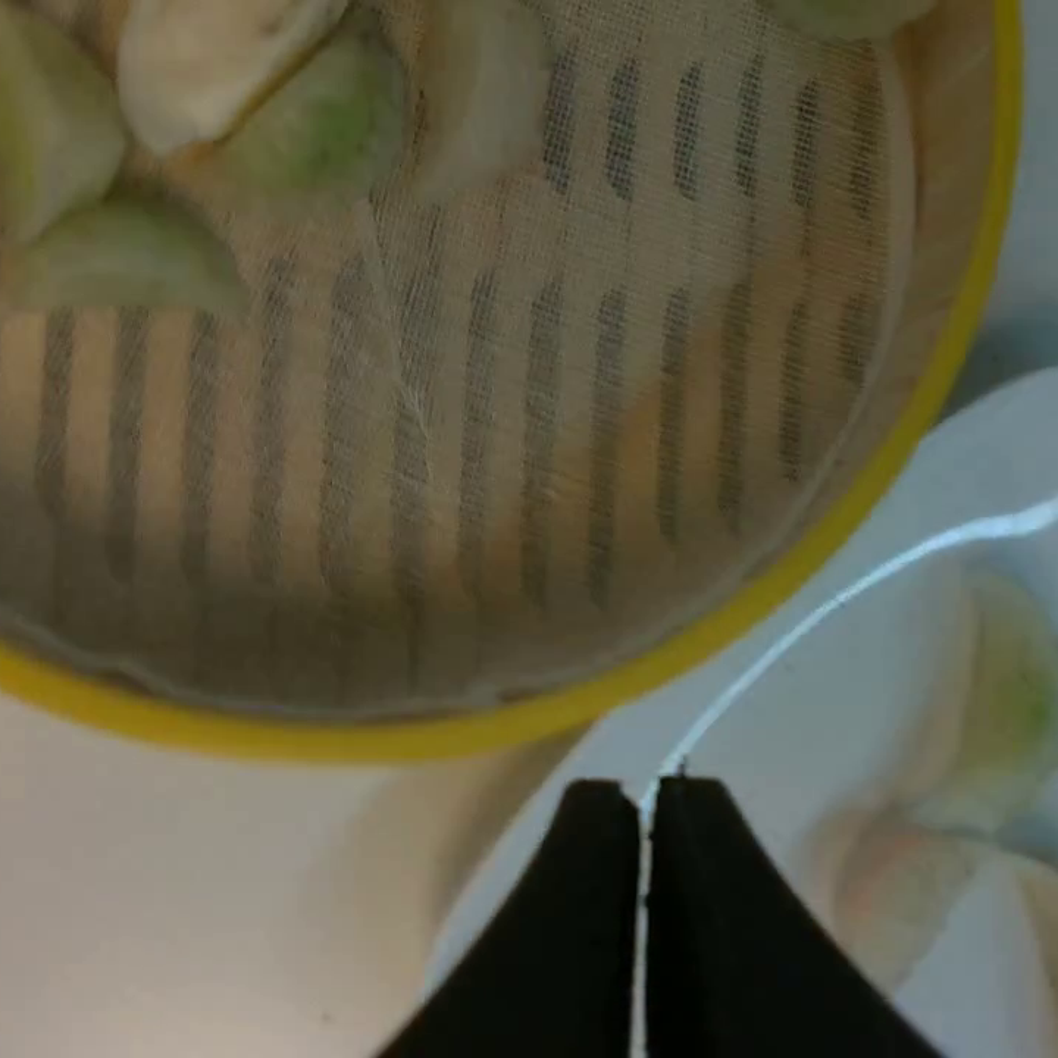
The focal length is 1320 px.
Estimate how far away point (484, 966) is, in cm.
8.3
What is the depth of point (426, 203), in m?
0.279
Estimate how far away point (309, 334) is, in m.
0.274
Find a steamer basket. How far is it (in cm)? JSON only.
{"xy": [360, 523], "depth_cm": 27.5}
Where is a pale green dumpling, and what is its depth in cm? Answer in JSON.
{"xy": [315, 144], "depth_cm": 26.3}
